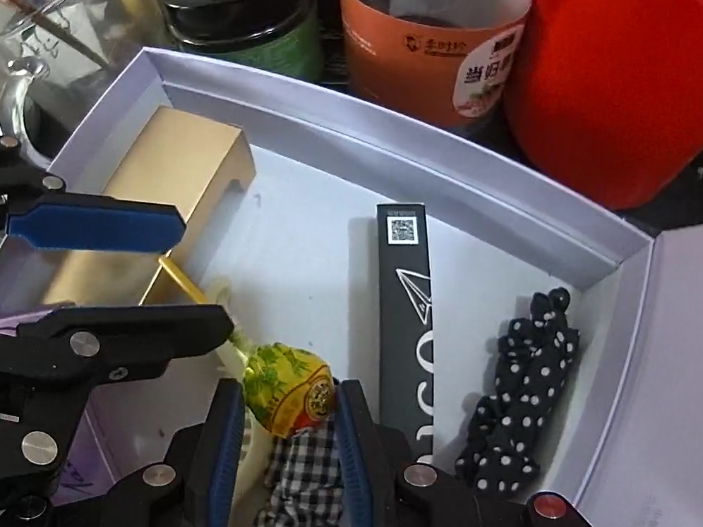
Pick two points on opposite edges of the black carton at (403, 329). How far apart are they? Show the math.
Actual span ≈ 1.8 cm
Edges: (379, 329), (432, 329)
Apparent span = 432 − 379 = 53 px
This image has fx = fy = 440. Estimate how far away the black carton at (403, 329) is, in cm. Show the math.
Distance = focal length × actual span / apparent span = 440 × 1.8 / 53 = 14.9 cm
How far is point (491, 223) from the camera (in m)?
0.160
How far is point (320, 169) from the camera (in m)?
0.196
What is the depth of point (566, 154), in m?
0.156
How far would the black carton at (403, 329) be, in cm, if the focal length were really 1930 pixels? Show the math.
Distance = focal length × actual span / apparent span = 1930 × 1.8 / 53 = 65.5 cm
